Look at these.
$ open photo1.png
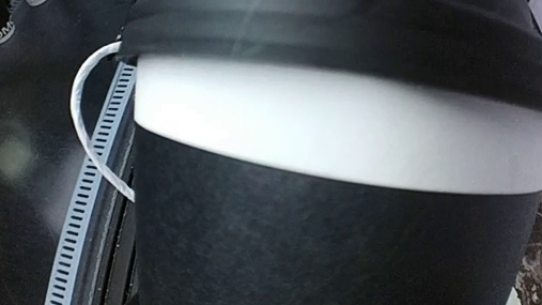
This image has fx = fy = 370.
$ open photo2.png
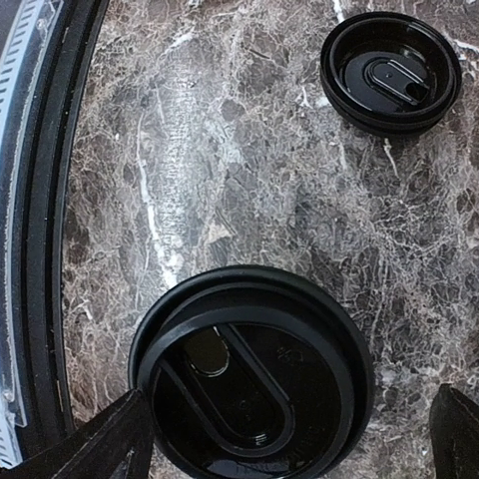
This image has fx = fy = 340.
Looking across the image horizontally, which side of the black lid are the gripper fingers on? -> left
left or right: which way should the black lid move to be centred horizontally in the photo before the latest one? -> left
